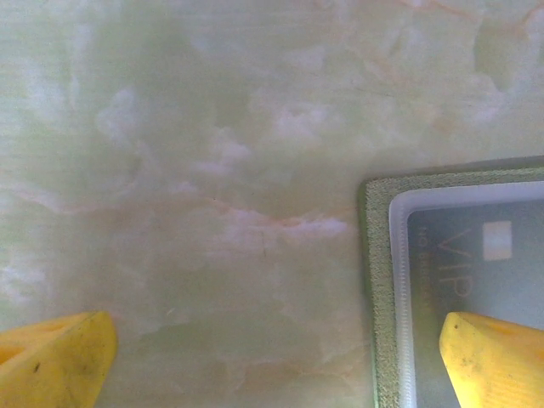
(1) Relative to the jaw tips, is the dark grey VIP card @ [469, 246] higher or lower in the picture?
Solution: Higher.
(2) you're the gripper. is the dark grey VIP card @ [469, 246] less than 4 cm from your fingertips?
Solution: No.
